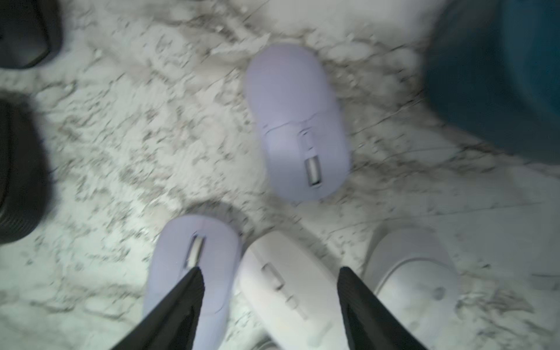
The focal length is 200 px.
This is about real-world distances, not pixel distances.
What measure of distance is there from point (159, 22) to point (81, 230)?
163mm

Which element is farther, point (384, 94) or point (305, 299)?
point (384, 94)

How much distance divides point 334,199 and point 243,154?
8.0cm

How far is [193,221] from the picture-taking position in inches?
5.41

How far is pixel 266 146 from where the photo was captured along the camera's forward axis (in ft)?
0.424

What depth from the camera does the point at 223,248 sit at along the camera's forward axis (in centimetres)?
13.5

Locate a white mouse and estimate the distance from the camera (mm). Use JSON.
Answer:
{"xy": [284, 291], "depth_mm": 134}

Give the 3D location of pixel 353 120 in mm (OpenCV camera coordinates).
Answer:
(64, -38, 157)

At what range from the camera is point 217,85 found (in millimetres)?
153

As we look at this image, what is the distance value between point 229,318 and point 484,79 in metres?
0.230

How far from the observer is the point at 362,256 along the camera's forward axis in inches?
6.25

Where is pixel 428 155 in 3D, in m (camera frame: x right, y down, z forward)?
(0.127, -0.012, 0.159)

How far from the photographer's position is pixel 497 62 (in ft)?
0.340

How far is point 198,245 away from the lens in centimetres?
13.2

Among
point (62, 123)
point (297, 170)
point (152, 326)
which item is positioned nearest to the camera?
point (152, 326)

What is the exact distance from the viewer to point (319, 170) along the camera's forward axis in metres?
0.121

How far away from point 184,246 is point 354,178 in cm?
13.4

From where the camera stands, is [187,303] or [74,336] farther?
[74,336]
